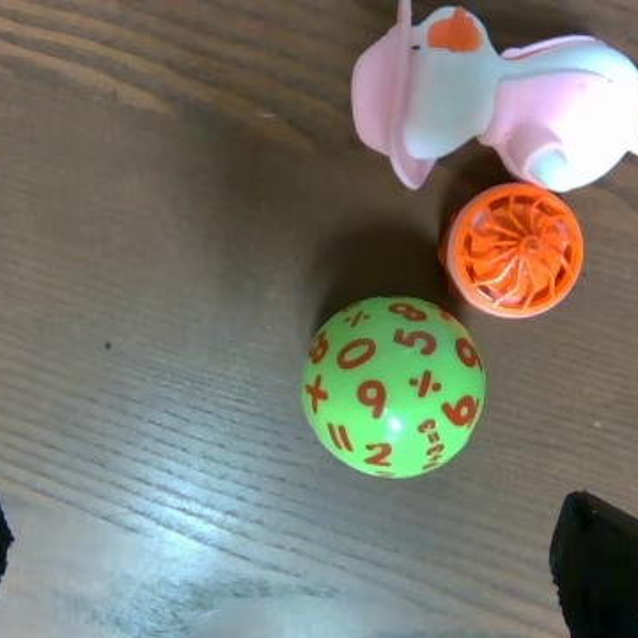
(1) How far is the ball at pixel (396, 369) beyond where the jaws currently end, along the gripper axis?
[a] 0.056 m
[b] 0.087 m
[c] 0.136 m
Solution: b
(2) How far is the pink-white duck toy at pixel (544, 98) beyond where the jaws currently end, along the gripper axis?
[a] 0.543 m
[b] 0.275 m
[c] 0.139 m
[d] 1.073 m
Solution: c
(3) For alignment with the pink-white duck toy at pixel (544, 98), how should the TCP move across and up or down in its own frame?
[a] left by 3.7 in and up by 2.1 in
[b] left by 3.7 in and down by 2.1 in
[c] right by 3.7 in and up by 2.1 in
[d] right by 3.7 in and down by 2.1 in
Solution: c
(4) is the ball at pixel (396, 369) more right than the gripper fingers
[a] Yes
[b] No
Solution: a
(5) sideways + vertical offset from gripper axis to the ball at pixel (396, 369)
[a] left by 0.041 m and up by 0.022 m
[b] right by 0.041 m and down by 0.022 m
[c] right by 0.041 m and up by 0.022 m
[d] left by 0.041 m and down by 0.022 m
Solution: b
